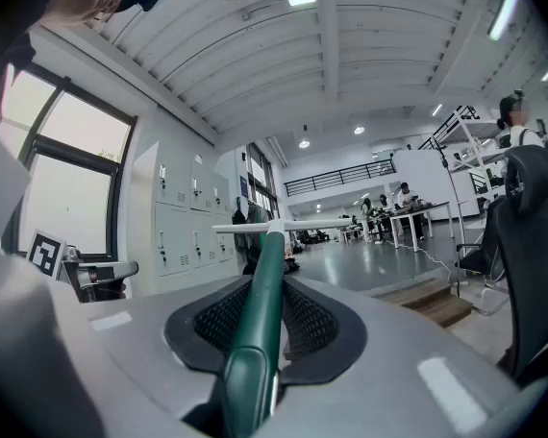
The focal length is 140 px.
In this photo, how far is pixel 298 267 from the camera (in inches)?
116.02

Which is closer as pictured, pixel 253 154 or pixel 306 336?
pixel 306 336

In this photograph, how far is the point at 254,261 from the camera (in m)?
2.006

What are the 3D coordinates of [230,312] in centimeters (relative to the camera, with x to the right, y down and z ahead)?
(-2.5, 5.4, 7.4)

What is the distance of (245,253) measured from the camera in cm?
209.8

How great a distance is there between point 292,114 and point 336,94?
2.270 feet

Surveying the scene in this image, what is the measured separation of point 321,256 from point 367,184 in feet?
9.930

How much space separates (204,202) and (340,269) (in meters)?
2.330

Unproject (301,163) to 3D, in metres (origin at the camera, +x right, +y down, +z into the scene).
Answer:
(1.074, -2.137, 5.339)

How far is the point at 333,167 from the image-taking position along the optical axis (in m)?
4.880

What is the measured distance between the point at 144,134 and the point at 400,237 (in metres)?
5.230

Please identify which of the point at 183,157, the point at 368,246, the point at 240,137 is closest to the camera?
the point at 183,157

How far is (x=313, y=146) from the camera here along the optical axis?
4.720 metres

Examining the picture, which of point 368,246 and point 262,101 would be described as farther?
point 368,246

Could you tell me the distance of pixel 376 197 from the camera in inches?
183.20

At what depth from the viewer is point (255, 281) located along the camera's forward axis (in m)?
0.102

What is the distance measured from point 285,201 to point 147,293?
203.40 inches

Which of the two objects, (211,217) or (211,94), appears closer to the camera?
(211,217)

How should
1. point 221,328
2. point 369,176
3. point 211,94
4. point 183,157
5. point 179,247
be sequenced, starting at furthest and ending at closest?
point 369,176, point 211,94, point 183,157, point 179,247, point 221,328

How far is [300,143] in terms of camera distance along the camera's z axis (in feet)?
16.133

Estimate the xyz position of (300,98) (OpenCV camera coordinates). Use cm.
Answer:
(41.3, -180.6, 175.8)

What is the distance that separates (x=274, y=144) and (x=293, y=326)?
5.558 m

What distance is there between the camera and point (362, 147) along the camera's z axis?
14.720 feet
